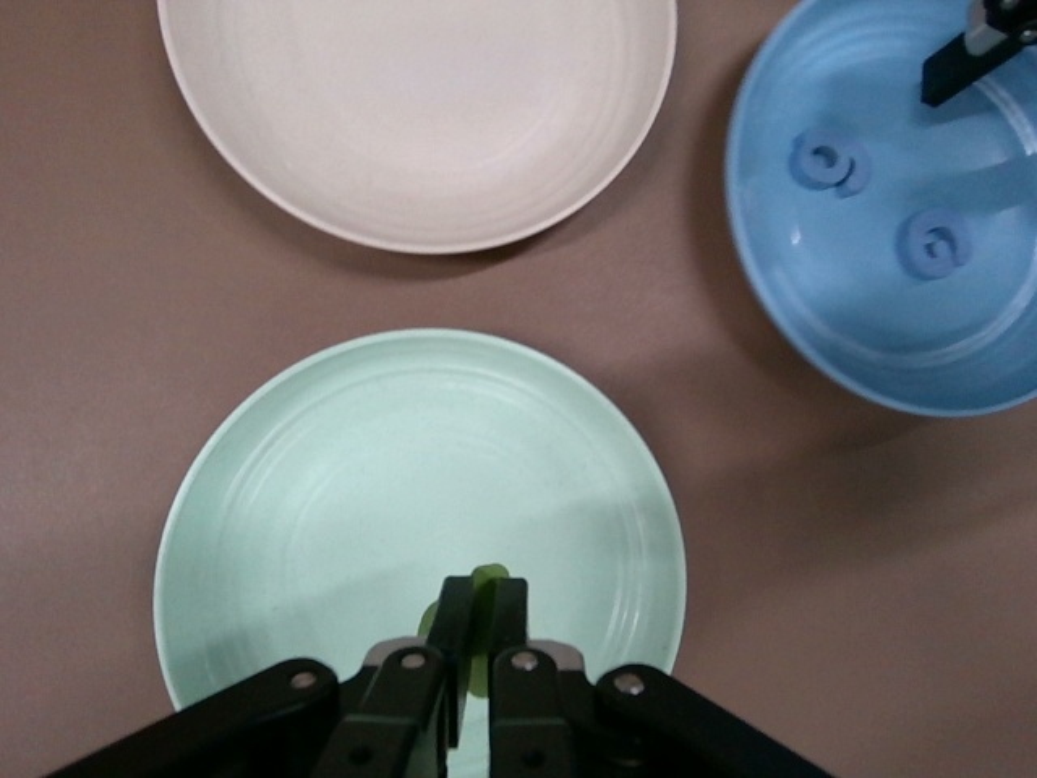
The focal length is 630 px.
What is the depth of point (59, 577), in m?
0.242
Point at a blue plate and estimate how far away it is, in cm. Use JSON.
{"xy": [883, 209], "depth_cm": 28.7}
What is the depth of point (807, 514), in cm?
28.1
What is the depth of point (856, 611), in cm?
28.4
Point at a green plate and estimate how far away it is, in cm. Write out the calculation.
Position in the image: (405, 461)
Endpoints: (166, 527), (667, 493)
Apparent size = √((667 − 166)² + (527 − 493)²) = 502 px
Actual size ≈ 18.5 cm
Distance from the camera = focal length × actual size ÷ apparent size = 630 × 18.5 ÷ 502 = 23.2 cm
